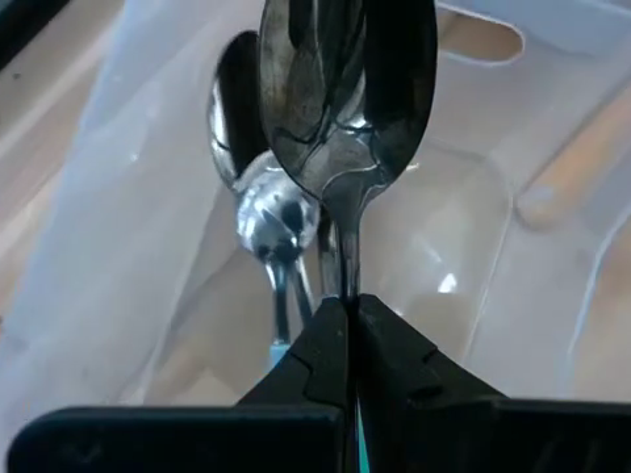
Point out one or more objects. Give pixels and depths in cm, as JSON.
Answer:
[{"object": "dark spoon", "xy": [349, 79], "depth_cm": 9.5}]

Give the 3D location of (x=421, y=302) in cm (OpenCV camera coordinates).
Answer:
(4.3, 2.7, 17.3)

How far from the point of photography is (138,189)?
0.591 feet

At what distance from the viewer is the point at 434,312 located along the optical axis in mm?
173

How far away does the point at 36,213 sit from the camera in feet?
0.591

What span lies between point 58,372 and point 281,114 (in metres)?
0.151

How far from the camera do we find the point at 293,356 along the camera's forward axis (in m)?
0.073

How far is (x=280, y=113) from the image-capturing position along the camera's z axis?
100mm

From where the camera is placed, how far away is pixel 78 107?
18.4 cm

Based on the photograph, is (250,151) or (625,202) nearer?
(250,151)

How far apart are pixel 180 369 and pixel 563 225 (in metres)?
0.167

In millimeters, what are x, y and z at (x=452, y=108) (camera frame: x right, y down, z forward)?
(58, -54, 181)

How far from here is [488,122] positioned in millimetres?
180

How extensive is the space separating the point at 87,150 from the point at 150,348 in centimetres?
9.0

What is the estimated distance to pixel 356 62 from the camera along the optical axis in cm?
9.4

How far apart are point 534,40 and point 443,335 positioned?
5.15 inches

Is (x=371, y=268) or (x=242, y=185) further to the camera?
(x=371, y=268)

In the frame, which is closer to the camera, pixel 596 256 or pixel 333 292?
pixel 333 292
